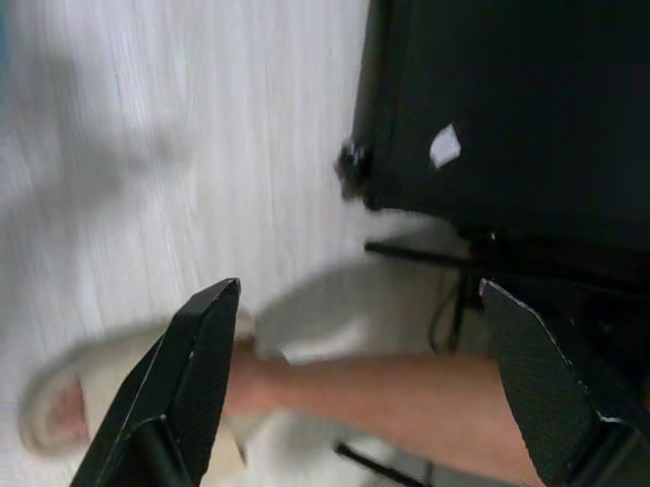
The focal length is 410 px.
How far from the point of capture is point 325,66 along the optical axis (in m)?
0.653

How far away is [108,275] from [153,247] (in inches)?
2.35

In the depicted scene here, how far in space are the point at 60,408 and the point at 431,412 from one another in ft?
1.299

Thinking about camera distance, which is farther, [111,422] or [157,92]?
[157,92]

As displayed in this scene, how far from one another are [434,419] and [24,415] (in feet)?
1.403

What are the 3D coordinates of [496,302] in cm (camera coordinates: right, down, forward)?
(4.3, 1.7, 10.3)

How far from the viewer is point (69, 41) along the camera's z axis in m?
0.392

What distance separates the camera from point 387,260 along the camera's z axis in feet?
2.889

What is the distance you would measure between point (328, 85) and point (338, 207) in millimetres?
208

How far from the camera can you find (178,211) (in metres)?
0.508

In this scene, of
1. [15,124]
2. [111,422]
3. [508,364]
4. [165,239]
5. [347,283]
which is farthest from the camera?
[347,283]

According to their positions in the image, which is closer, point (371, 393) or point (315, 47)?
point (371, 393)

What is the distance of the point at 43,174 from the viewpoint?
1.323ft

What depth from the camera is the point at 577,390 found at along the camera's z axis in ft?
0.239

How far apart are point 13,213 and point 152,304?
0.593 feet

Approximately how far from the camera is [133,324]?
0.499m

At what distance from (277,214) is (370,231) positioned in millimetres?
252

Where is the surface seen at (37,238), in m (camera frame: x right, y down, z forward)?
(-0.293, 0.004, 0.410)

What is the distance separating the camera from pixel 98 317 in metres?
0.467

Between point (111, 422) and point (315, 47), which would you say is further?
point (315, 47)

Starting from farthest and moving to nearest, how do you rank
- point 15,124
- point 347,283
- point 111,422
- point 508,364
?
point 347,283 → point 15,124 → point 508,364 → point 111,422

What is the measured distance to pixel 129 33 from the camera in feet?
1.403

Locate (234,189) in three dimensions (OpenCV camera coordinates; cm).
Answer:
(-12.6, -6.3, 55.5)
